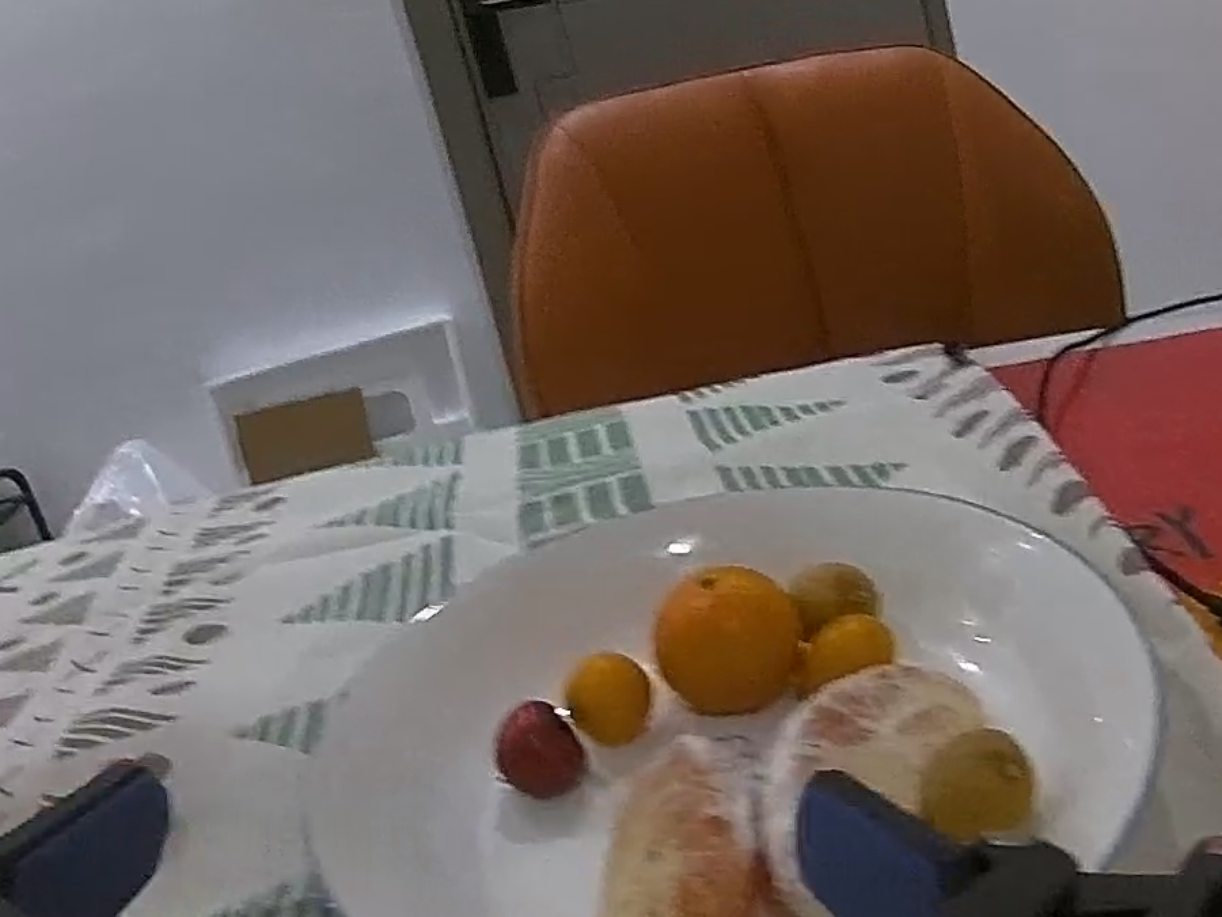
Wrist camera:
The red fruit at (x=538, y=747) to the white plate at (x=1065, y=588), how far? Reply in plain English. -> Approximately 14.5 cm.
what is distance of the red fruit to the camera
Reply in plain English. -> Roughly 26.1 cm from the viewpoint.
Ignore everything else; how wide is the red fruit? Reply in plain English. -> Close to 2.3 cm.
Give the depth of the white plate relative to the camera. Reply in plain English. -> That's 22.9 cm.
